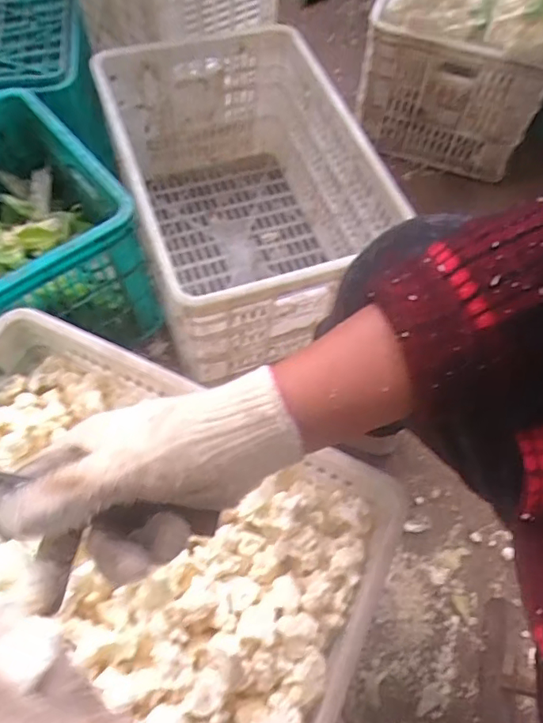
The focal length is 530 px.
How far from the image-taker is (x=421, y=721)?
2.204 ft

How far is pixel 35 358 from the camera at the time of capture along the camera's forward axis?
0.69m

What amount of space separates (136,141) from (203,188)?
0.512ft

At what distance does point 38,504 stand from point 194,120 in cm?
95.1

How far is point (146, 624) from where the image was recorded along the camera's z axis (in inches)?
20.25

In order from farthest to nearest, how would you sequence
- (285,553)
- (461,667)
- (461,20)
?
(461,20) > (461,667) > (285,553)

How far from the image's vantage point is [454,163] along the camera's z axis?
1263mm

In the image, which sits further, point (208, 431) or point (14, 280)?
point (14, 280)

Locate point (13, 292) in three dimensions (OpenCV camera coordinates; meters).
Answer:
(-0.323, -0.087, 0.668)

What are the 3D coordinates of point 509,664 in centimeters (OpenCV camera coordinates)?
(30.6, 39.0, 68.5)

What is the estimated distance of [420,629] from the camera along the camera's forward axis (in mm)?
721

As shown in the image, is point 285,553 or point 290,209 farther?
point 290,209

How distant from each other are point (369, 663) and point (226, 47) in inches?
40.11

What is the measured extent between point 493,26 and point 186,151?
0.61 meters

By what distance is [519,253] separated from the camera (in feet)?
0.95

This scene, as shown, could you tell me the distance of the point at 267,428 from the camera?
0.28m

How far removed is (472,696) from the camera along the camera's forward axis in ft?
2.24

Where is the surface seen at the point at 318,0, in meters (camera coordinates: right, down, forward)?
(0.140, -1.077, 1.587)

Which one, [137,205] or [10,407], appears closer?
[10,407]

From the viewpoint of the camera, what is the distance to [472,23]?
3.226ft

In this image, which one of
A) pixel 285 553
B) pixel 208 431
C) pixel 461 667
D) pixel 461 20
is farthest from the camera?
pixel 461 20

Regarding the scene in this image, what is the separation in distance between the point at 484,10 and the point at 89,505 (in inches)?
43.77

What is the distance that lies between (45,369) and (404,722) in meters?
0.63
